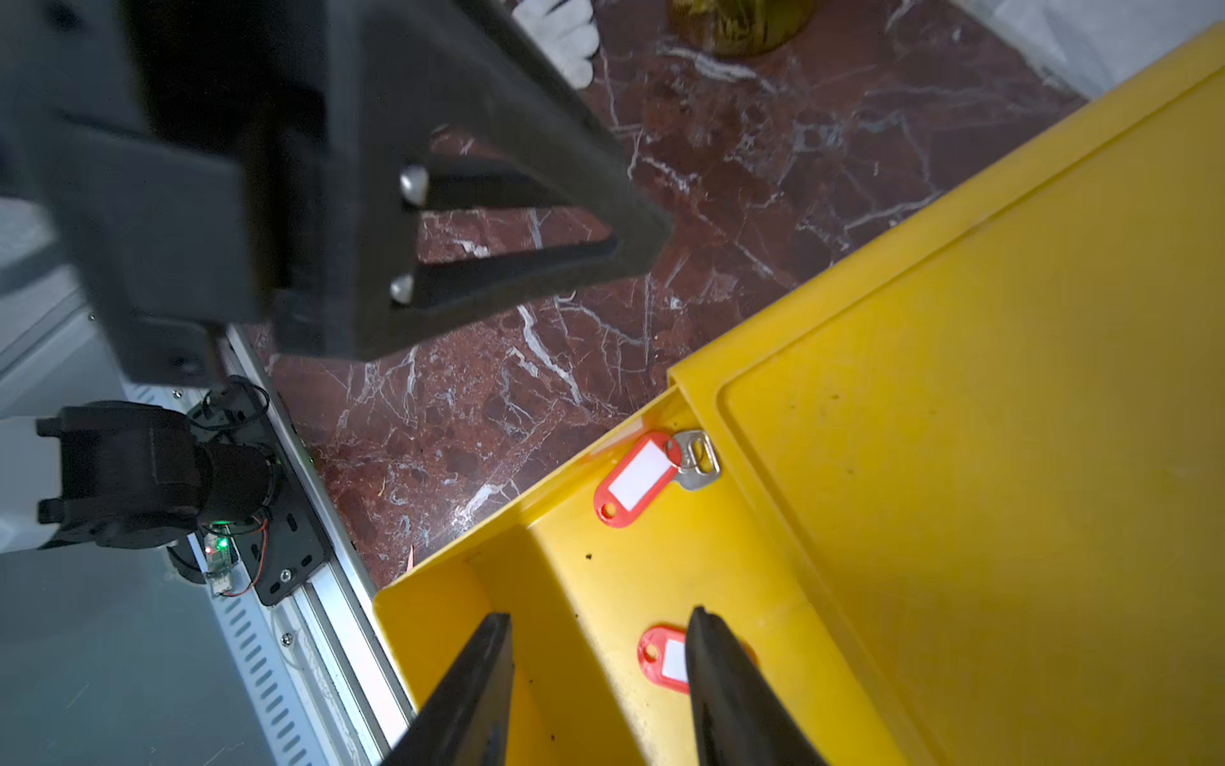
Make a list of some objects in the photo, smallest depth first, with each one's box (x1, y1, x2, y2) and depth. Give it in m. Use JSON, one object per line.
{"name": "yellow plastic box", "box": [375, 25, 1225, 766], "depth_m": 0.121}
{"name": "red key tag", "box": [637, 626, 689, 695], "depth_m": 0.186}
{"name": "metal pull tab", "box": [672, 430, 721, 492], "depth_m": 0.195}
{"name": "red key tag", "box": [594, 432, 681, 528], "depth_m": 0.198}

